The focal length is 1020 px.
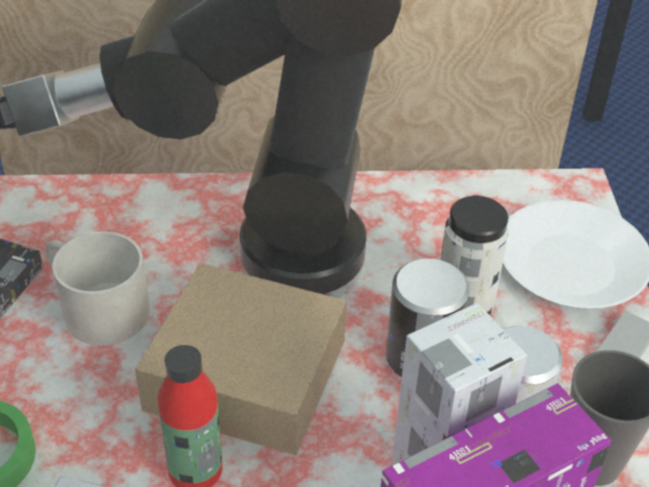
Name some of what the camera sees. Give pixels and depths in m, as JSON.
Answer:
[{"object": "box", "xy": [252, 353], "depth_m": 0.961}, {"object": "mug", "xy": [100, 272], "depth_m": 1.092}]

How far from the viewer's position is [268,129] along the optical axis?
1080 mm

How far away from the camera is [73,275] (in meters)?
1.071

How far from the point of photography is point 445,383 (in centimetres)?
74.5

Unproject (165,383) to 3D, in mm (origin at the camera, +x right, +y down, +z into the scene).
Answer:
(-131, 115, 848)

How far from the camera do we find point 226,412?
3.096 feet

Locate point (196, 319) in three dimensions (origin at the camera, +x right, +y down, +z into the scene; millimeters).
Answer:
(-123, 73, 991)

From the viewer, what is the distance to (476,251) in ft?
3.276

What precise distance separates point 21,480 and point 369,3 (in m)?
0.523

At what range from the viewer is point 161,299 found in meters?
1.095

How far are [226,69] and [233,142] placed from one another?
0.463 meters

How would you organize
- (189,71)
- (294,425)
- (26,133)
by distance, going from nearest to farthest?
(294,425)
(189,71)
(26,133)

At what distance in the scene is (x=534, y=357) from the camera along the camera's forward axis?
0.889 m

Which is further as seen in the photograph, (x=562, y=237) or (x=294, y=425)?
(x=562, y=237)

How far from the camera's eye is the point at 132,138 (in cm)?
143.8

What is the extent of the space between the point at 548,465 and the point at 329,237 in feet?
1.314

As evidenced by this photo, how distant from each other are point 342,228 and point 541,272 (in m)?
0.247

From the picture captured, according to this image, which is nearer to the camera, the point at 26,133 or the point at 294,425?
the point at 294,425
